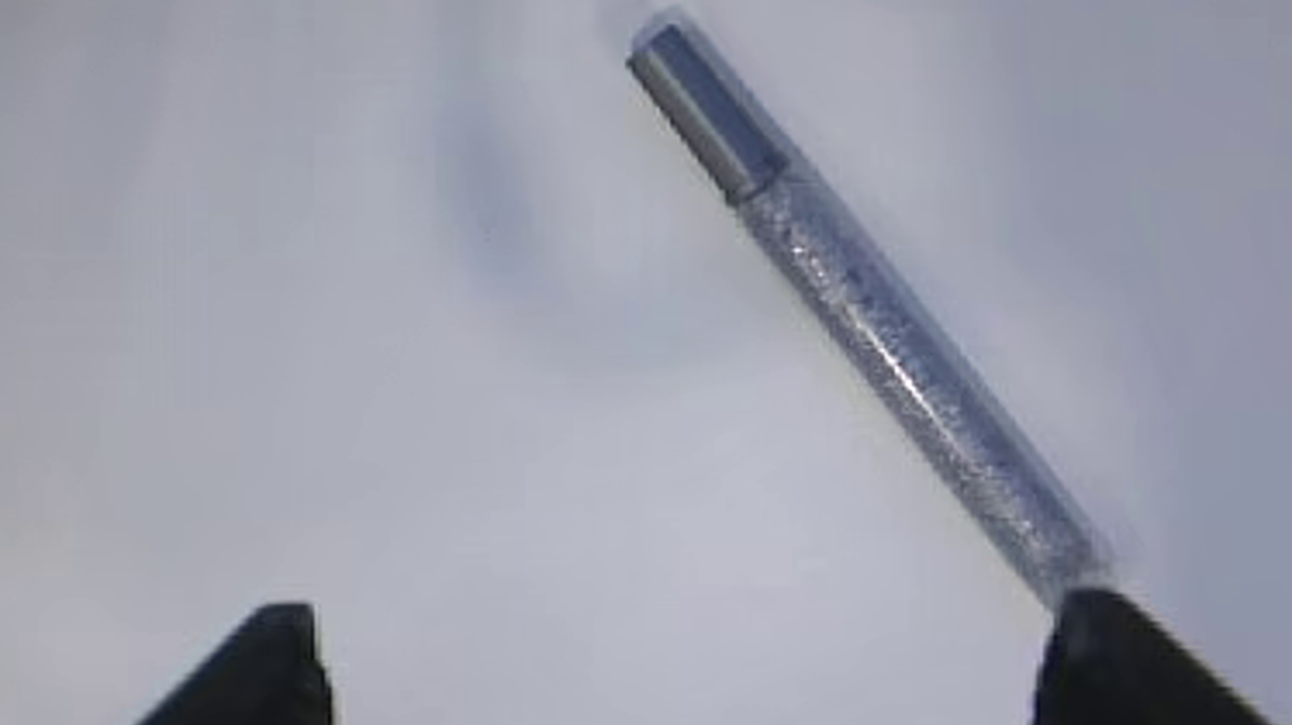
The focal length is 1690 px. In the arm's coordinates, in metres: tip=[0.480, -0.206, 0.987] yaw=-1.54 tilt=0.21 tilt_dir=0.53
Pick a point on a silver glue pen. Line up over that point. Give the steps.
Silver glue pen: pixel (872, 305)
Going straight down, the gripper lands at: (755, 188)
Error right in the image: about 0.020 m
Error up in the image: about -0.021 m
Image right, in the arm's axes = (cos(yaw), sin(yaw)) = (cos(-1.54), sin(-1.54)) = (0.031, -1.000)
Image up, in the arm's axes = (-sin(yaw), cos(yaw)) = (1.000, 0.031)
Move = error right * image right + error up * image up = 0.020 * (0.031, -1.000) + (-0.021) * (1.000, 0.031) = (-0.020, -0.021) m
New position = tip + move = (0.480, -0.206) + (-0.020, -0.021) = (0.460, -0.227) m
Length of the move = sqrt((-0.020)^2 + (-0.021)^2) = 0.029 m
Lined up already (within 0.02 m)? 0.029 >= 0.02, so no
